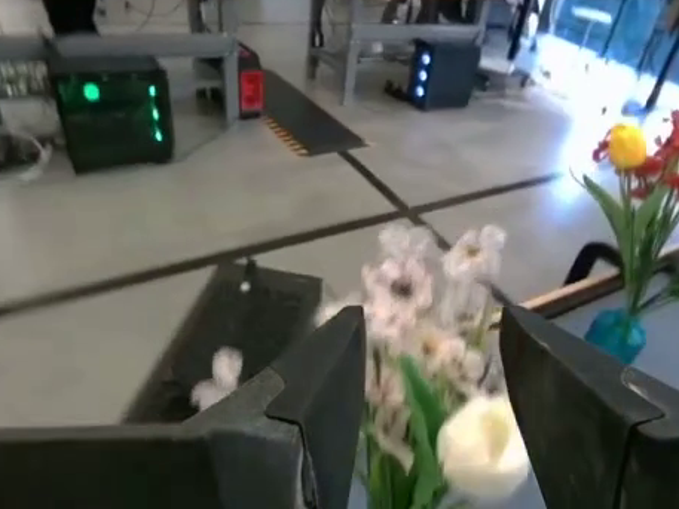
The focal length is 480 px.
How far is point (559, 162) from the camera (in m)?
3.371
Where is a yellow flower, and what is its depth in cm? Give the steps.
Position in the image: (627, 140)
Edge pixels: (627, 125), (627, 168)
Apparent span = 168 - 125 = 43 px
Actual span ≈ 4.1 cm
Distance from the camera = focal length × actual span / apparent span = 480 × 4.1 / 43 = 45.8 cm
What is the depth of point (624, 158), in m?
0.469
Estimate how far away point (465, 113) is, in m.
3.854
